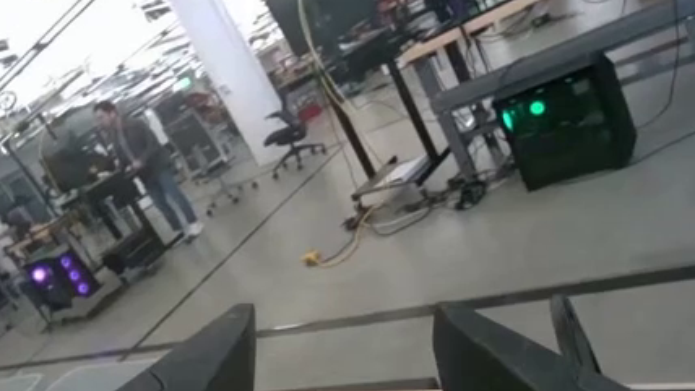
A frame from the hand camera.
What distance separates the point at (64, 28) from the camera? No need to be exact. Answer: 4.4 metres.
Which is closer: the point at (78, 145), the point at (500, 39)? Answer: The point at (500, 39).
Estimate the distance between the camera and the point at (96, 274). No need to be exact. Answer: 4.0 metres.
From the camera's viewpoint, is the point at (418, 354) closer in than the point at (56, 328)? Write 1 for yes and 0 for no. Answer: 1
How far is the point at (2, 62) from me, looking through this camera? No need to be exact. Answer: 4.3 metres.
Give the 3D distance separating the point at (2, 62) and the point at (64, 28). No need to be exact. Answer: 0.6 metres.
How far is the point at (96, 274) from the point at (500, 39)? No need to be exact. Answer: 3.4 metres.
